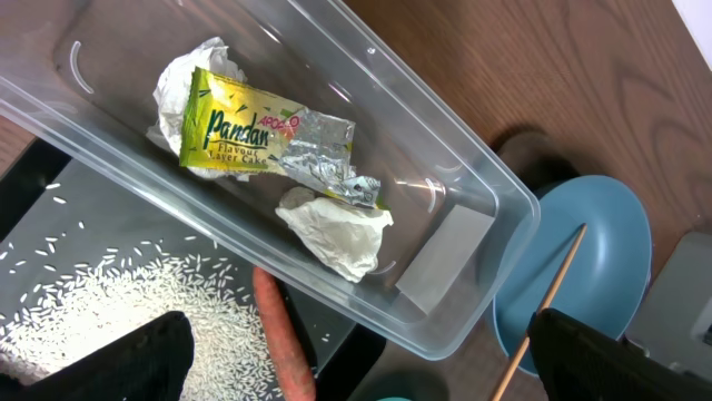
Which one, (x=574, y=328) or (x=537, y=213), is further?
(x=537, y=213)

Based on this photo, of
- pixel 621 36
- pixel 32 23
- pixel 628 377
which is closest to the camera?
pixel 628 377

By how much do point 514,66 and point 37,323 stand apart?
430 mm

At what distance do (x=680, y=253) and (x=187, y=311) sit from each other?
0.582 metres

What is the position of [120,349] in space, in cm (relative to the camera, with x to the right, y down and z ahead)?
(-4.7, 2.9, 7.0)

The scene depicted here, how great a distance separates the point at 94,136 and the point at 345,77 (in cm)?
17.2

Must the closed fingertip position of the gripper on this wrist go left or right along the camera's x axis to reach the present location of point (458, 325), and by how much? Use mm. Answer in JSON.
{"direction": "right", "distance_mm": 71}

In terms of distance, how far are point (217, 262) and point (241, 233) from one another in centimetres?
6.1

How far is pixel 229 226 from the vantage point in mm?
224

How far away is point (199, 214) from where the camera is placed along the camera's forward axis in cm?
20.1

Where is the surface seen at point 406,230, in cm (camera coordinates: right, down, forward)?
(4.4, 2.6, 32.7)

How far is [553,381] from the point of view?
0.086 meters

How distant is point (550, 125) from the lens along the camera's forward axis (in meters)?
0.366

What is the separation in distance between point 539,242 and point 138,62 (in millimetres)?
388

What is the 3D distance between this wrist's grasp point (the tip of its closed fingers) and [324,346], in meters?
0.243

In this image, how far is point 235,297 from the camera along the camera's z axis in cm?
28.1

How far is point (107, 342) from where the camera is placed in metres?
0.255

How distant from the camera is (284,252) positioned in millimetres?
256

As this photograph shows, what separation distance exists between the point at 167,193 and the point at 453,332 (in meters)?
0.201

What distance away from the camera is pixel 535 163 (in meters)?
0.366

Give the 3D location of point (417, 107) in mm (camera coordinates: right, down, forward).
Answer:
(37, -59, 226)

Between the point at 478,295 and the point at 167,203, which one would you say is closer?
the point at 167,203

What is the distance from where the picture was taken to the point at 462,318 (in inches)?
9.93

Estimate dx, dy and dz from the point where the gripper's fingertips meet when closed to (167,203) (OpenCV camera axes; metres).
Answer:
(-0.094, -0.033, 0.084)

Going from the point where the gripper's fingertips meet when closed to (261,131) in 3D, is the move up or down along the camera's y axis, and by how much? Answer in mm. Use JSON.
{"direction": "up", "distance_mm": 78}

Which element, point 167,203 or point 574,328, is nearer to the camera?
point 574,328

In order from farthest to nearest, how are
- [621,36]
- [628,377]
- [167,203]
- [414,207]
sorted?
[621,36], [414,207], [167,203], [628,377]
